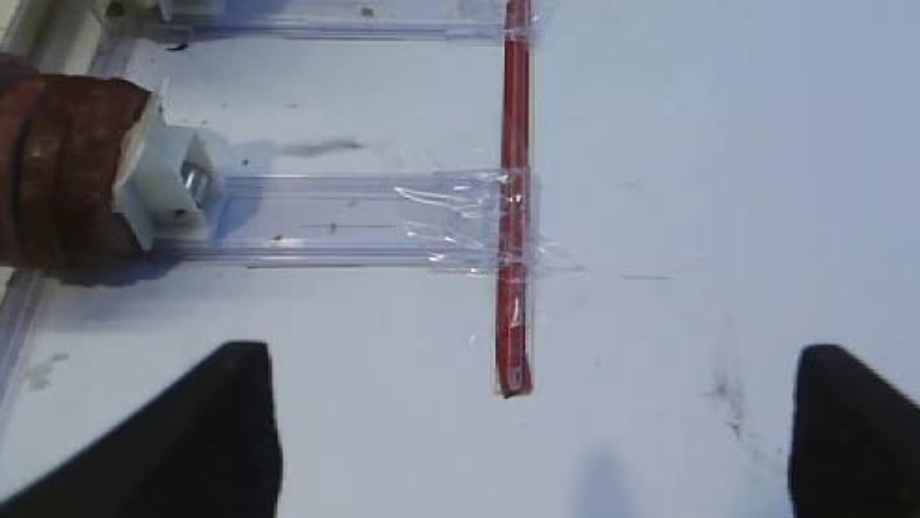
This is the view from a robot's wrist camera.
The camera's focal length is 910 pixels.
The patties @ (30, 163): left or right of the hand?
left
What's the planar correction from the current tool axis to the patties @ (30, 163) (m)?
left 0.15 m, down 0.03 m
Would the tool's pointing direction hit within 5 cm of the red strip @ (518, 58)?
yes
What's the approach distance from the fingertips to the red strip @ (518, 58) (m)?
0.27 m
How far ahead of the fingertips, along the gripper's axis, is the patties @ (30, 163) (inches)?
6 in
